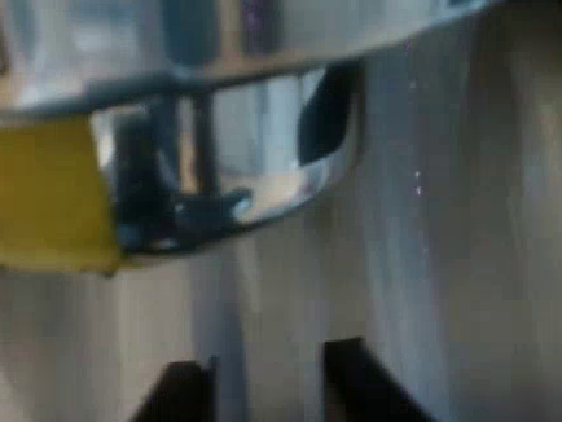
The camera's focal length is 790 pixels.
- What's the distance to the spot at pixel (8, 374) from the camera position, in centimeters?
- 17.3 cm
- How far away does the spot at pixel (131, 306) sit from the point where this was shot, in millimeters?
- 171 mm
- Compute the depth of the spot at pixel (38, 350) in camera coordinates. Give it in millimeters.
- 171 mm
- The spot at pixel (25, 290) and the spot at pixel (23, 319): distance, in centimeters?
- 0.7 cm
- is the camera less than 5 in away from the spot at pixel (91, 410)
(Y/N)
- N
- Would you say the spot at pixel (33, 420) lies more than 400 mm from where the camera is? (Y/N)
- N
